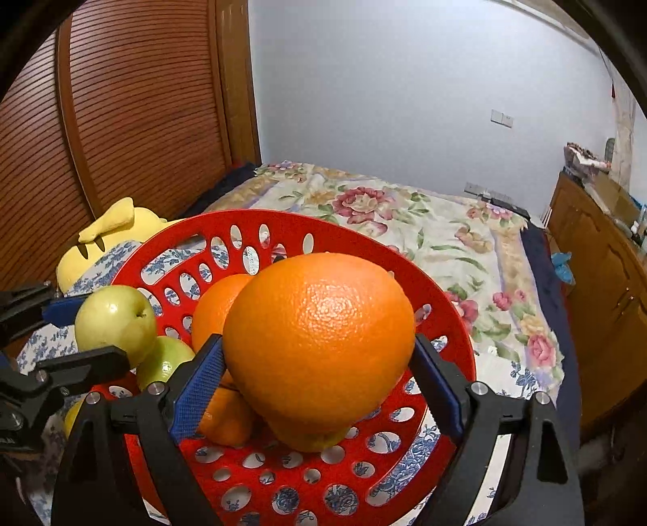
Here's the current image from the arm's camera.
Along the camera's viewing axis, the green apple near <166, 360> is 125 mm out.
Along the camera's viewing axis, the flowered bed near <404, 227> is 844 mm out.
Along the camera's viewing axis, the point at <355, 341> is 79 mm out.
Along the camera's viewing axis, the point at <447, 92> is 1161 mm out.
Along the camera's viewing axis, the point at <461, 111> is 1207 mm out.
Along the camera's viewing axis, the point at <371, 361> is 81 mm out.
